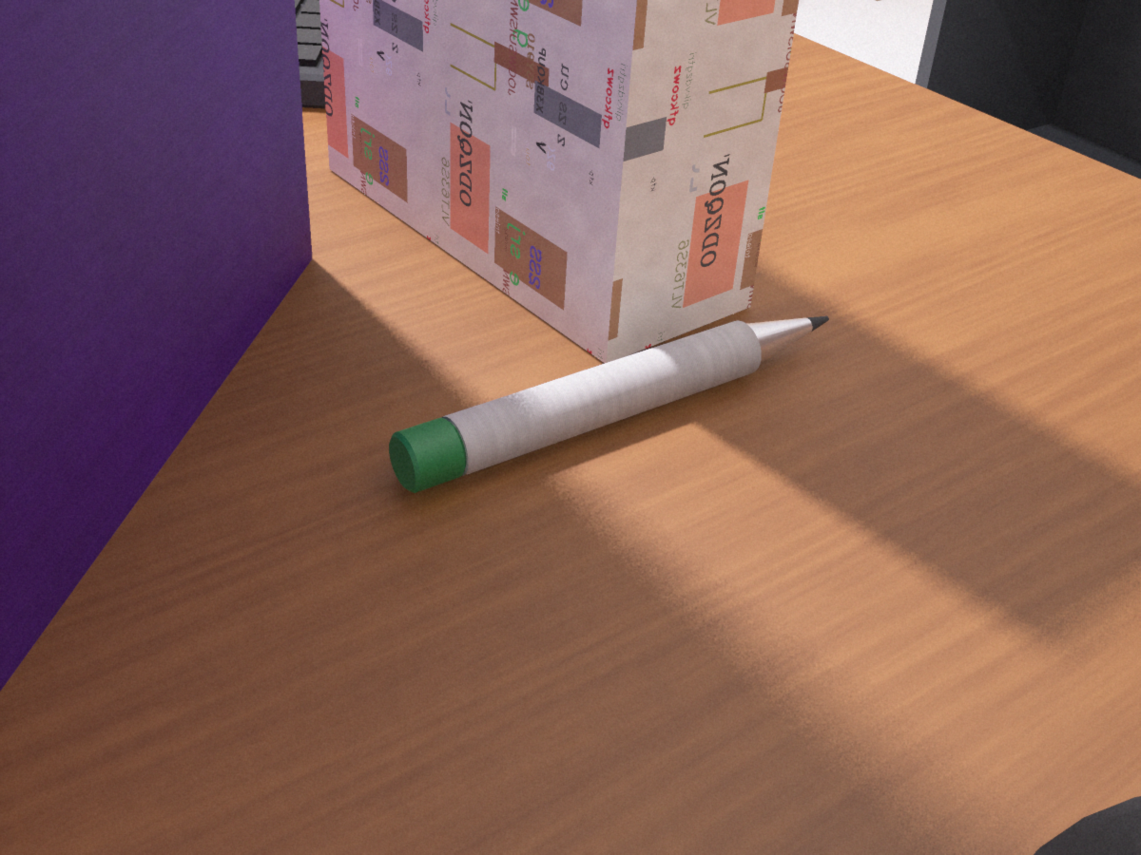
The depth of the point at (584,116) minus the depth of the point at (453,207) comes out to -6.7 centimetres.
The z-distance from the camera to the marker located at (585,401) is 32.9 centimetres.
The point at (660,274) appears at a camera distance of 36.2 centimetres.
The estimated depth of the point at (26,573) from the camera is 26.1 centimetres.
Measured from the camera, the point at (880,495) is 32.5 centimetres away.
